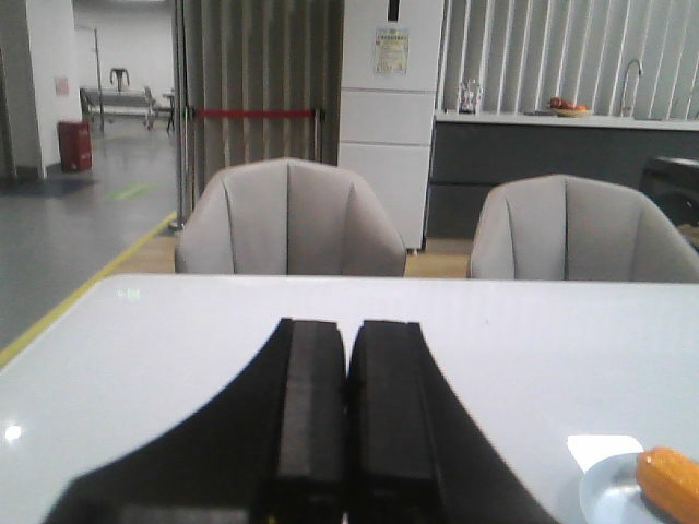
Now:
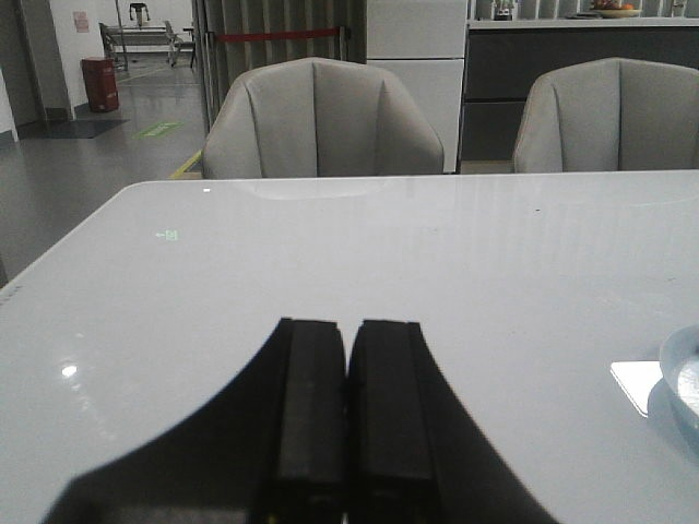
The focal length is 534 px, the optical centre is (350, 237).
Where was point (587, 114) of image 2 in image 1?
[536, 224]
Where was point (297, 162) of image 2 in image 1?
[268, 253]
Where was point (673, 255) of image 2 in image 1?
[604, 379]
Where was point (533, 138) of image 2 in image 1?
[487, 245]
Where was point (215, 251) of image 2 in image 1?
[186, 359]
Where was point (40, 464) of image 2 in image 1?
out of view
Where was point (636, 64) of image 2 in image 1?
[579, 182]
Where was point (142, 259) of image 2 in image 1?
[114, 366]
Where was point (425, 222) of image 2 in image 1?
hidden
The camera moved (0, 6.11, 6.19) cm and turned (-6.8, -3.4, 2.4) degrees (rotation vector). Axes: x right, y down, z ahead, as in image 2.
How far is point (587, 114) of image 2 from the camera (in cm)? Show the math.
Same point in image 1: (536, 224)
Lens distortion: small
With the camera's turn undone = (536, 224) rotated by (6.8, 3.4, -2.4) degrees = (573, 150)
Parallax in y = 150 - 114 = 36 px
Pixels from centre = 150 - 237 = -87 px
Depth = (focal length · move down - pixels from centre · move ahead) / parallax = (534 · 6.11 - (-87) · 6.19) / 36 = (3262.74 - (-538.53)) / 36 = 3801.27 / 36 = 105.6 cm
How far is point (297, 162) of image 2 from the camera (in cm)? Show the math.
Same point in image 1: (268, 253)
Lens distortion: small
With the camera's turn undone = (268, 253) rotated by (6.8, 3.4, -2.4) degrees = (299, 192)
Parallax in y = 192 - 162 = 30 px
Pixels from centre = 192 - 237 = -45 px
Depth = (focal length · move down - pixels from centre · move ahead) / parallax = (534 · 6.11 - (-45) · 6.19) / 30 = (3262.74 - (-278.55)) / 30 = 3541.29 / 30 = 118.0 cm
